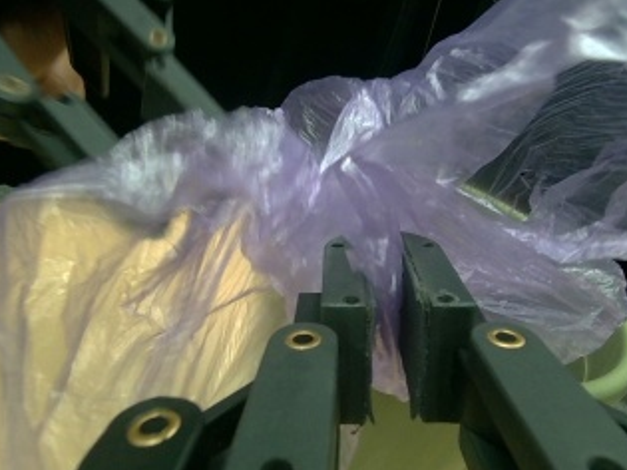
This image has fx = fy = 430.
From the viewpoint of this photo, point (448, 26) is 144.7 cm away.
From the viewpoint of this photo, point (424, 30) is 146.5 cm away.
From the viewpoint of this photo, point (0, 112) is 11.4 cm away.
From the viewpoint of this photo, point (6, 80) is 11.2 cm away.
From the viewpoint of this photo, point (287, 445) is 4.6 cm away.
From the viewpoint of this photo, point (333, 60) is 150.2 cm away.
